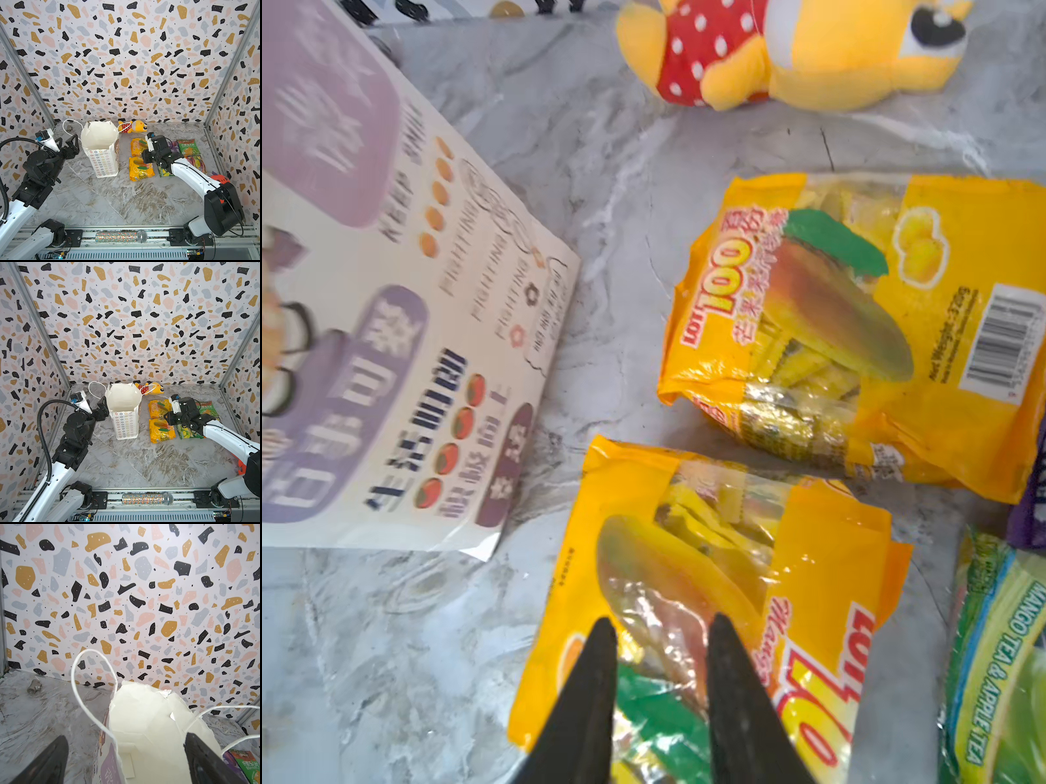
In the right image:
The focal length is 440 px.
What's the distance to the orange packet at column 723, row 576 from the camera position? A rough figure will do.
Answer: 0.17 meters.
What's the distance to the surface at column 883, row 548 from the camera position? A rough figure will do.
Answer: 0.16 meters.
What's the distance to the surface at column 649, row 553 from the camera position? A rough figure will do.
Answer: 0.18 meters.
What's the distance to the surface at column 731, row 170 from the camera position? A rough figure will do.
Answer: 0.32 meters.
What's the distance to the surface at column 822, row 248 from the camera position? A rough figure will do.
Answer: 0.21 meters.
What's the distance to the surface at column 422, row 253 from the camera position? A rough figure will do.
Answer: 0.18 meters.
